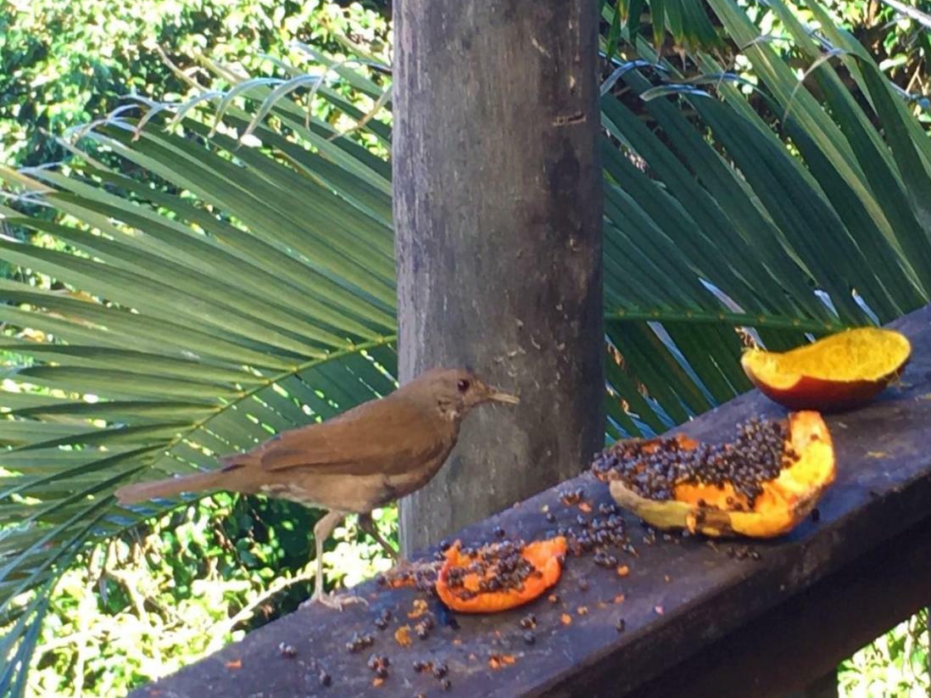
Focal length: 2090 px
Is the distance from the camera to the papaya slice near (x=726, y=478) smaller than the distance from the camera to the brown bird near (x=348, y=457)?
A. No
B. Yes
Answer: B
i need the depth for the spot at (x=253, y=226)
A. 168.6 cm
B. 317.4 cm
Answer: A
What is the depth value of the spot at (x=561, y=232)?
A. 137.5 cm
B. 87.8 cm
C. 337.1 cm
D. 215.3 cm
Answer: A
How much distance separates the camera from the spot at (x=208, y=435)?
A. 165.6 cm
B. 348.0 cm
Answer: A
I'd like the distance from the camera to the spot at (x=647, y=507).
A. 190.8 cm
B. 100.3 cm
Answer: B
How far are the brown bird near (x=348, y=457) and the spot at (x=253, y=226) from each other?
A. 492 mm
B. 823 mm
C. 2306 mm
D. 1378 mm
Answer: A
